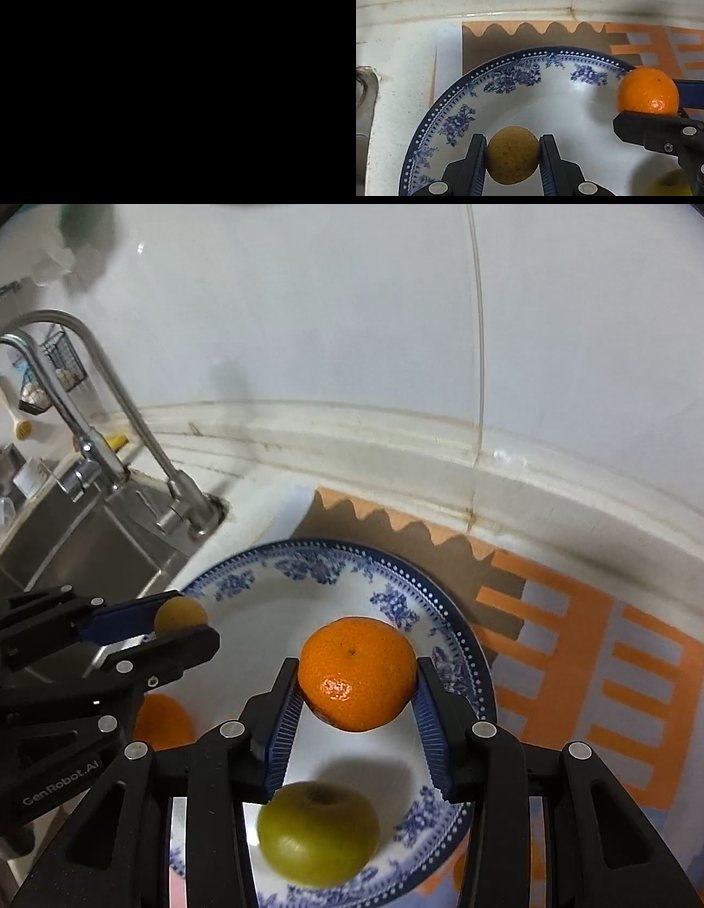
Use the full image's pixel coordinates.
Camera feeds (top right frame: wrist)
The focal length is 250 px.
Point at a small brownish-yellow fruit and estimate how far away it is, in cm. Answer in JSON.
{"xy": [512, 155], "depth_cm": 10.3}
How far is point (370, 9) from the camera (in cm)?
21.0
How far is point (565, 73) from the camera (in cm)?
18.8
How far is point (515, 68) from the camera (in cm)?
18.6
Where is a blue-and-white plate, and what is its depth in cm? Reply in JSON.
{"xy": [450, 111], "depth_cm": 16.2}
